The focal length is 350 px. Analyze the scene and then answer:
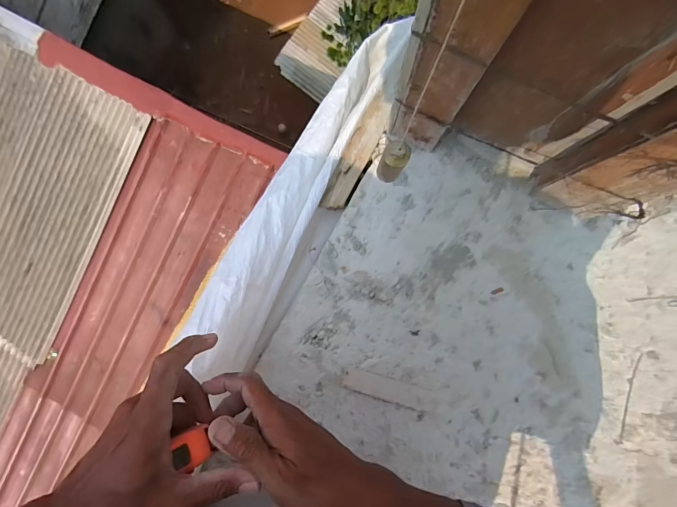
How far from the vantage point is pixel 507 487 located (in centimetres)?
45.4

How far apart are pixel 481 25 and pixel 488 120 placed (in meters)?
0.185

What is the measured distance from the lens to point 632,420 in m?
0.462

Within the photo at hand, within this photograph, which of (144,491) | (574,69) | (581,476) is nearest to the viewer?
(144,491)

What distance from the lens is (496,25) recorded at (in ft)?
0.845

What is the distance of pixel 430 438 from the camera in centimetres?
46.1

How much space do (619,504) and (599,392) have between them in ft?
0.442

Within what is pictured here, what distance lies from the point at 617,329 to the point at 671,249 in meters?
0.117

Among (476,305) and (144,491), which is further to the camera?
(476,305)

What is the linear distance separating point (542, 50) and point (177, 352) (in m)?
0.381

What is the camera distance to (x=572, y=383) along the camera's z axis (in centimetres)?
45.5

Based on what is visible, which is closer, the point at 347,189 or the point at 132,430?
the point at 132,430

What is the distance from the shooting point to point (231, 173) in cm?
276.3

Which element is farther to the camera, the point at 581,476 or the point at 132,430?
the point at 581,476

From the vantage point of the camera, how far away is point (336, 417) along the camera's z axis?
0.464m

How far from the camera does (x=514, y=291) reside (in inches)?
18.46

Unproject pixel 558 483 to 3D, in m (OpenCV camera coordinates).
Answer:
(0.270, 0.287, 0.452)

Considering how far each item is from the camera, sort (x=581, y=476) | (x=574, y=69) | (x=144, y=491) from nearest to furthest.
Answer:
1. (x=144, y=491)
2. (x=574, y=69)
3. (x=581, y=476)

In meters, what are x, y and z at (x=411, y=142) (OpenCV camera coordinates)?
(0.093, -0.145, 0.480)

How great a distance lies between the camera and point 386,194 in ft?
1.589

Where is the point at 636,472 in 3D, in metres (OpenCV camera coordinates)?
(0.360, 0.268, 0.453)

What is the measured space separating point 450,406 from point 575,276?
0.740 feet

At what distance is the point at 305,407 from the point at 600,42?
18.39 inches
